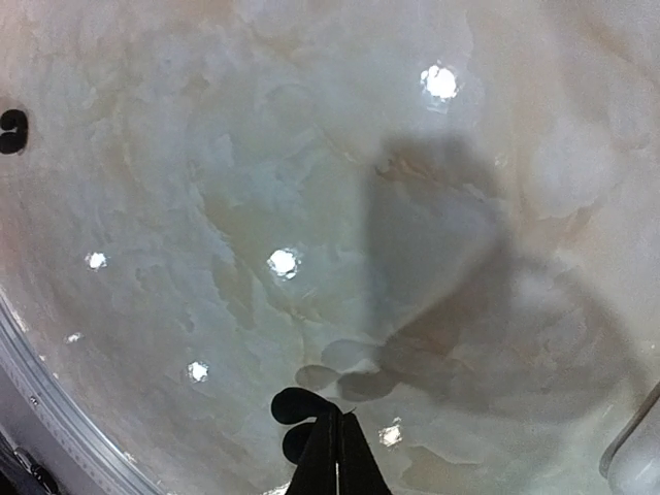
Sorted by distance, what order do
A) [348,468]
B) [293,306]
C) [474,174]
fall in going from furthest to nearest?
[293,306]
[474,174]
[348,468]

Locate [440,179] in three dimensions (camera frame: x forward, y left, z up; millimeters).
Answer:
(92, -30, 18)

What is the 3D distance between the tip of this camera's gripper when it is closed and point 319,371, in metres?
0.029

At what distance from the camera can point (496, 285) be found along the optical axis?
0.095 meters

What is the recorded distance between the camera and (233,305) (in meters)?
0.123

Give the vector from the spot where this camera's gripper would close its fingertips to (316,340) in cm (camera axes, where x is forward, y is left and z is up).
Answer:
(2.4, 0.6, 2.0)

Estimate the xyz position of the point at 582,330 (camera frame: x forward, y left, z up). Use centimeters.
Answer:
(9.0, -7.9, -2.7)

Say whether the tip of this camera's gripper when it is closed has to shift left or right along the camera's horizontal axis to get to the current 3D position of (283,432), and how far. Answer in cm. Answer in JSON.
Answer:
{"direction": "left", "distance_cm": 2.2}

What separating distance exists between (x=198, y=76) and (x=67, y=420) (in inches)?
11.86

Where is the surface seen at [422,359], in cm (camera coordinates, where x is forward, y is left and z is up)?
(10.8, -3.0, -3.7)

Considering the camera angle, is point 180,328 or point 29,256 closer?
point 180,328

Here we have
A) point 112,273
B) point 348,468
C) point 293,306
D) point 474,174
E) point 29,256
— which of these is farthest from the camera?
point 29,256

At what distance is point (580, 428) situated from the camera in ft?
0.320

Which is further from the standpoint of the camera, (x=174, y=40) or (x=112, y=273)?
(x=112, y=273)

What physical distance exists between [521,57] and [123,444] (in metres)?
0.300

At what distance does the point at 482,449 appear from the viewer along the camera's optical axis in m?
0.111

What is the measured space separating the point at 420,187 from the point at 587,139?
2.01 inches

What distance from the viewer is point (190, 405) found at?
14.9cm

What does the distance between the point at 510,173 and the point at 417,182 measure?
0.027 metres

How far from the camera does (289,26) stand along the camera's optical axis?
91 mm

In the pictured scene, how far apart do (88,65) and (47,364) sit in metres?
0.220

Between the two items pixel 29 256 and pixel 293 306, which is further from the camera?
pixel 29 256

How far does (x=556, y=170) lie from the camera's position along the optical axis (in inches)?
3.21

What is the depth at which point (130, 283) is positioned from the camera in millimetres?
138

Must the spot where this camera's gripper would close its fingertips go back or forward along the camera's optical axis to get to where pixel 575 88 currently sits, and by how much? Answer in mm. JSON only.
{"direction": "back", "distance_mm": 20}

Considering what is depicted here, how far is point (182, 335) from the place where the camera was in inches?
5.37

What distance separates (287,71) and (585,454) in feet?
0.588
